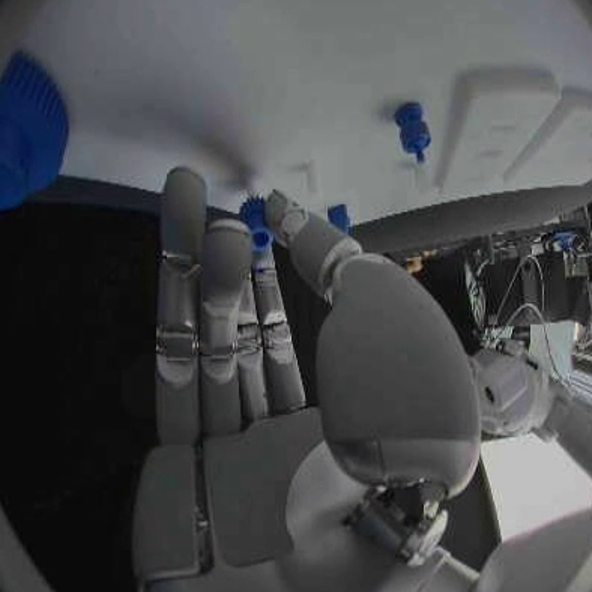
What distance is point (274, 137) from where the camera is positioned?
86 mm

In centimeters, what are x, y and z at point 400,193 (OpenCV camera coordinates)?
(9.6, -7.6, 16.2)

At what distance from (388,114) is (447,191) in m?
0.131

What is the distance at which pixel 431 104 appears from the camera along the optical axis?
0.209 feet

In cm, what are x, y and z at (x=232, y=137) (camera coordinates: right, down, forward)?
(-3.0, -5.8, 8.0)

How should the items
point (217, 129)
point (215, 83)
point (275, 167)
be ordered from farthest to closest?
1. point (275, 167)
2. point (217, 129)
3. point (215, 83)

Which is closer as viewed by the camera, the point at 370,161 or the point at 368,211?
the point at 370,161

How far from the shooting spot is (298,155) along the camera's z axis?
10.2 cm

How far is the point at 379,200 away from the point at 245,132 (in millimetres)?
143

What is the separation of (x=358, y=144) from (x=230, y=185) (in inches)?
3.14

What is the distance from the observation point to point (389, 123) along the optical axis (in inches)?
3.16

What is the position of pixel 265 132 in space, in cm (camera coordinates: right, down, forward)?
(-1.5, -6.0, 8.2)

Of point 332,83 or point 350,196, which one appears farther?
point 350,196

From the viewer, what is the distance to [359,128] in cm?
8.4

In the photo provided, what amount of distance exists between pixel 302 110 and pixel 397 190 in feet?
0.399

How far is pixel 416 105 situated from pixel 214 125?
3.54 inches

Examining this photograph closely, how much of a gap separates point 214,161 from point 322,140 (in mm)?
57

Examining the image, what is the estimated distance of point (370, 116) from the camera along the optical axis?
0.249 feet

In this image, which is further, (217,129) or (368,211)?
(368,211)

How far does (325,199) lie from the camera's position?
0.531 feet

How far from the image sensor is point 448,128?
0.076m

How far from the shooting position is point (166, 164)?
3.28 inches

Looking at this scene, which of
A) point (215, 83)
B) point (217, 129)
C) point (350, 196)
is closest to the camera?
point (215, 83)
